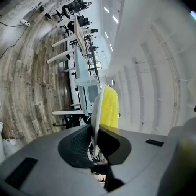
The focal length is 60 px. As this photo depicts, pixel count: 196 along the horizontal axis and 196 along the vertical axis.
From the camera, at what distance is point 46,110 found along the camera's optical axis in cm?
81.6

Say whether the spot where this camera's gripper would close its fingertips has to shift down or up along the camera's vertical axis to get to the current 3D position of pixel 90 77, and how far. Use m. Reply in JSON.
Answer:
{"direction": "up", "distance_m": 0.235}

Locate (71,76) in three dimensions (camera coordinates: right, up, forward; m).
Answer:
(-0.919, 0.733, 1.785)

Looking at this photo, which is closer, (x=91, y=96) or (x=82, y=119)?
(x=91, y=96)

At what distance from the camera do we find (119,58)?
11.300ft

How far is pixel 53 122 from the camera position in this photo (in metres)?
0.915

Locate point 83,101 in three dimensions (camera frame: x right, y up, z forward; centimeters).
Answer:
(-21.5, -4.9, 84.5)

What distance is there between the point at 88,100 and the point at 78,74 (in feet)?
1.340

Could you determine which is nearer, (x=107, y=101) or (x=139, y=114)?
(x=107, y=101)

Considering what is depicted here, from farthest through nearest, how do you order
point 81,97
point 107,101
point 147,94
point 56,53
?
point 147,94 → point 56,53 → point 81,97 → point 107,101

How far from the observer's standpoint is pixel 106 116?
0.110 meters

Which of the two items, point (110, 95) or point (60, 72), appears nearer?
point (110, 95)

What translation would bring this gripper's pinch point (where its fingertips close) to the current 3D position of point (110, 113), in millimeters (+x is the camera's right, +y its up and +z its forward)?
(26, 19, 2)

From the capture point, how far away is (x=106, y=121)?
0.358 feet

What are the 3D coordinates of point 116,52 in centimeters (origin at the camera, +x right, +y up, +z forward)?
(117.2, 274.1, 290.5)

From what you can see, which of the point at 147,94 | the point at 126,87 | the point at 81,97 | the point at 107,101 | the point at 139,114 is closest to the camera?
the point at 107,101

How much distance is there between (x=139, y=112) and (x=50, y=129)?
194.66 inches

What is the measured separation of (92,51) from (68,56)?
0.889m

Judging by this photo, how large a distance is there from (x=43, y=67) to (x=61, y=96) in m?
0.799

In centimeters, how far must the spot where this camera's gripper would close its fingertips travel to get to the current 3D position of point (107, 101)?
4.9

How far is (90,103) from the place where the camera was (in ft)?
2.897

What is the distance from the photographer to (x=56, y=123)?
100.2cm

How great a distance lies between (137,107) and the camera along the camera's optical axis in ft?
12.851

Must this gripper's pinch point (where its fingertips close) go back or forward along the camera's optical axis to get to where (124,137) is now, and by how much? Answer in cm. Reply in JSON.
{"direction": "back", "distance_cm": 4.9}

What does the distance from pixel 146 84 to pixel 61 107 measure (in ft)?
13.742

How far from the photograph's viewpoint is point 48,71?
35.38 inches

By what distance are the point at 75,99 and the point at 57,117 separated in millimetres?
902
